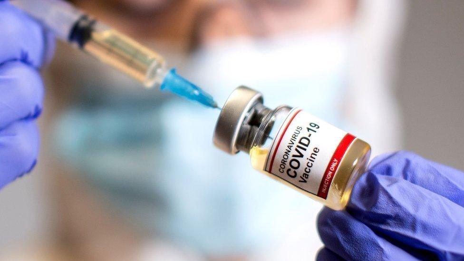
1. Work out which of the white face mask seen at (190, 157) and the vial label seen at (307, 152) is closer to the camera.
It looks like the vial label is nearer.
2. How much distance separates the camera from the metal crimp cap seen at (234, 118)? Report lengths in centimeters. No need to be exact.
The metal crimp cap seen at (234, 118) sits about 19 cm away.
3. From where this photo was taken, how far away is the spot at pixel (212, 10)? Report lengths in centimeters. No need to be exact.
It's about 27 cm away.
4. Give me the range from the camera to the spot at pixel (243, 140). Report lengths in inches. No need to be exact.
It's 8 in away.
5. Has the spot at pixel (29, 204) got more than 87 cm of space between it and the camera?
no
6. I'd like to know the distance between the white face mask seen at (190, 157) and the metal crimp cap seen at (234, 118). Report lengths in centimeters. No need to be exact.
Best guess: 9 cm.
